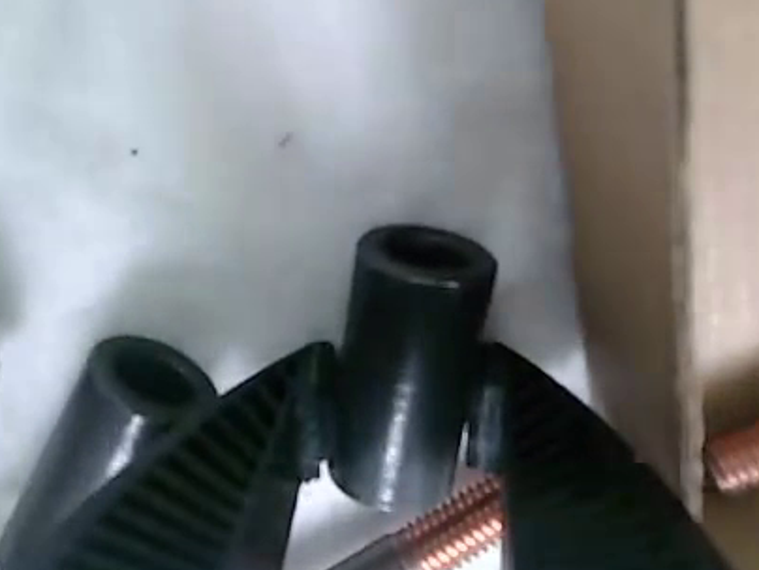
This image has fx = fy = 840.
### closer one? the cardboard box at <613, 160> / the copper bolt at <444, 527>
The cardboard box

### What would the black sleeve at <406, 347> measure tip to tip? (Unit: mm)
About 42 mm

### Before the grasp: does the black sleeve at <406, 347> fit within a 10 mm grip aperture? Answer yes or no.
No

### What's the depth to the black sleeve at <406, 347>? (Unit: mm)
About 117 mm

